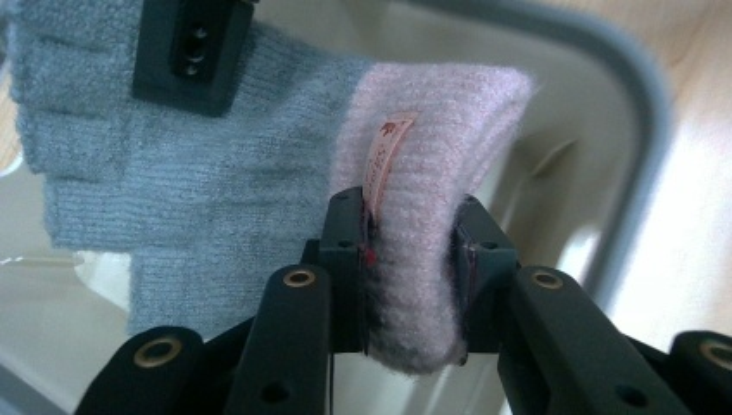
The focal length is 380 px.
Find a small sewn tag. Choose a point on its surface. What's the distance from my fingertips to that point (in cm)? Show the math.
Where the fingertips would meet: pixel (397, 232), depth ≈ 11.4 cm
Small sewn tag: pixel (392, 132), depth ≈ 9.8 cm
Forward = object depth - fingertip depth = 9.8 - 11.4 = -1.6 cm
Right of the fingertips ≈ -0.3 cm
Down from the fingertips ≈ -2.7 cm
Total distance = √(forward² + right² + down²) = √((-1.6)² + (-0.3)² + (-2.7)²) = 3.2 cm
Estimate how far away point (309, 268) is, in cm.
7.4
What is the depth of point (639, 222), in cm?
10.1
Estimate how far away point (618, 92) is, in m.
0.119
